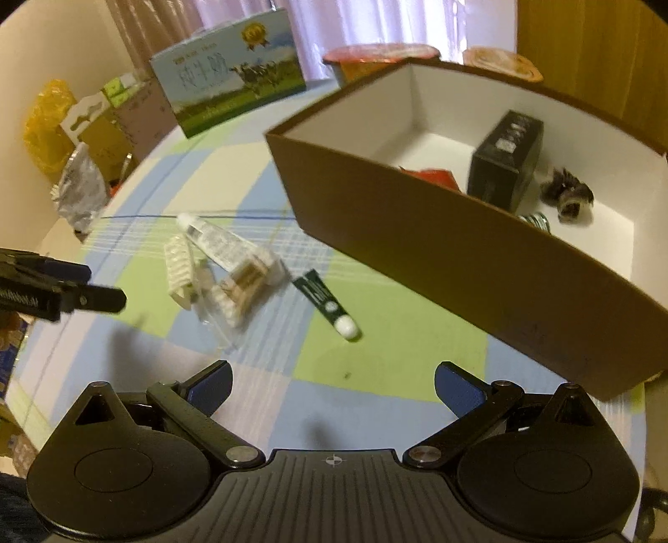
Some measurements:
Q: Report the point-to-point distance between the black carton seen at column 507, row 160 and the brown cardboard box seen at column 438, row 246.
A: 112mm
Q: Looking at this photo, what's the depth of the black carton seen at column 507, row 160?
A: 213mm
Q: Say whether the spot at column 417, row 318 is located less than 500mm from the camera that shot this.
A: Yes
